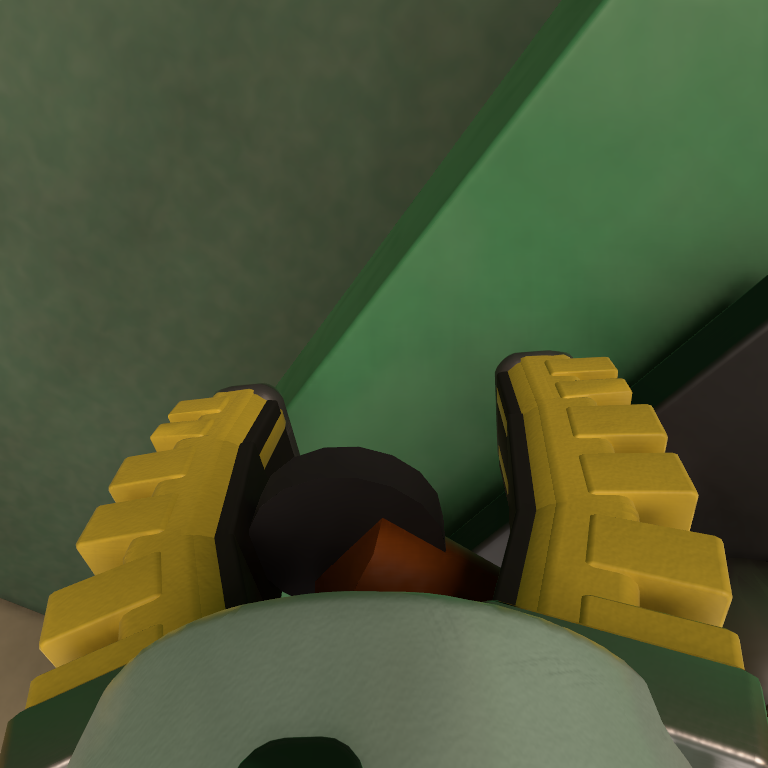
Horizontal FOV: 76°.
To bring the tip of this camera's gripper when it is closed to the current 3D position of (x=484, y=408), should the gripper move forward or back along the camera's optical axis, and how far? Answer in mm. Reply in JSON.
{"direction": "forward", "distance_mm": 53}

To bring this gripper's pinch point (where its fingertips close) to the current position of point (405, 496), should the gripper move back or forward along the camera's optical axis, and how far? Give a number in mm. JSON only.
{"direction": "back", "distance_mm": 36}

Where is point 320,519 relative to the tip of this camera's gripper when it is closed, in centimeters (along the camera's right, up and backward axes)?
(-1.3, -0.9, 3.2)

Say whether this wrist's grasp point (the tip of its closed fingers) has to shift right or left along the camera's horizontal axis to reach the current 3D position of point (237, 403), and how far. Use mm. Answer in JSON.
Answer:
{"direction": "left", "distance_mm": 35}

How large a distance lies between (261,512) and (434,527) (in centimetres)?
3.0

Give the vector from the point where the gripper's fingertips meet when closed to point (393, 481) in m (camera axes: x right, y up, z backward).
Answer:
(0.000, -0.002, 0.035)

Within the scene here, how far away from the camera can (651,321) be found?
0.496ft

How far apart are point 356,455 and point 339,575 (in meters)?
0.02

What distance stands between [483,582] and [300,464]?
40mm

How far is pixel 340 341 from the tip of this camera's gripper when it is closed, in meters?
0.05

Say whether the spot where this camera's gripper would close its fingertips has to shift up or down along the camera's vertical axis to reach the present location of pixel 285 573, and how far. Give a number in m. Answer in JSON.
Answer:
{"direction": "down", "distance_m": 0.021}

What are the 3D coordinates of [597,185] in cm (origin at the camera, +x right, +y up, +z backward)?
(5.7, 5.3, -13.2)

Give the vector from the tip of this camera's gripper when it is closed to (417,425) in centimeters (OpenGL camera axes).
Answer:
(1.0, 0.0, -5.8)

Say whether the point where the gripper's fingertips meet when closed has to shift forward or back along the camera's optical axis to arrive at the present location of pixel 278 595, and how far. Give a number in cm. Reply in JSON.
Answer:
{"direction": "back", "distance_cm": 1.7}

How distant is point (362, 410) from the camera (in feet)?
0.57

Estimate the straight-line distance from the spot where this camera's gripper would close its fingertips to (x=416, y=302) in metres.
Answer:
0.05

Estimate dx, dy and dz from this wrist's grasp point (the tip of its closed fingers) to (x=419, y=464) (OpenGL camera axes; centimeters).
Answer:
(1.2, -1.6, -6.7)

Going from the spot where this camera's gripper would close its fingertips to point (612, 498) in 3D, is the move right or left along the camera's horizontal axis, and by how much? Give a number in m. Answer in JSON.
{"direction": "right", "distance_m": 0.032}

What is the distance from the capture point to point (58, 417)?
1.25 meters

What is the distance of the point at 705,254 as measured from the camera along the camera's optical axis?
0.14 metres
